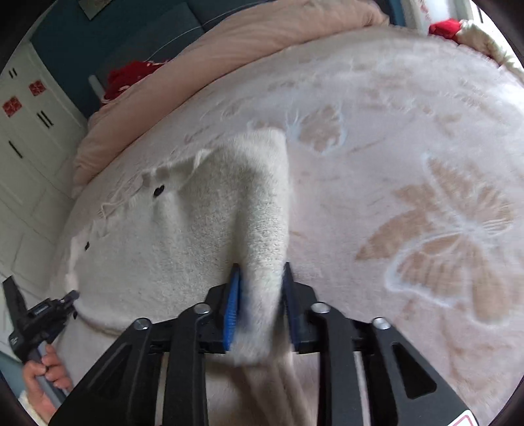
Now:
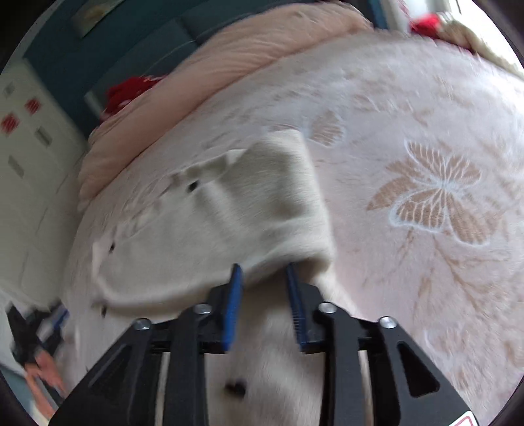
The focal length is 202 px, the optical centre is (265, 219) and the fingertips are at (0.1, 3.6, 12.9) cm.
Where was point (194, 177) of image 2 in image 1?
[162, 179]
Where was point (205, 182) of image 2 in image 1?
[170, 187]
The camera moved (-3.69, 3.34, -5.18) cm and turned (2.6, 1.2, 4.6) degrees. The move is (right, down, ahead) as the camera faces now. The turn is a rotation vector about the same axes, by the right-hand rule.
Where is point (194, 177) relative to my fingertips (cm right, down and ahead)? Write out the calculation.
In image 1: (162, 179)
Lens distortion: too large to triangulate
Depth: about 29.7 cm
Right of the camera: about -11.2 cm
Down from the camera: about -6.6 cm
From the fingertips = (right, down, depth) - fingertips = (-11.2, -6.6, 29.7) - (0.1, 3.6, 12.9) = (-11.3, -10.2, 16.8) cm
Between the fingers? no
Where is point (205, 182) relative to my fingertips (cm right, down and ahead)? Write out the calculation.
In image 1: (170, 187)
Lens distortion: too large to triangulate
Depth: about 27.0 cm
Right of the camera: about -8.4 cm
Down from the camera: about -5.3 cm
From the fingertips = (right, down, depth) - fingertips = (-8.4, -5.3, 27.0) - (0.1, 3.6, 12.9) = (-8.5, -8.9, 14.1) cm
Between the fingers? no
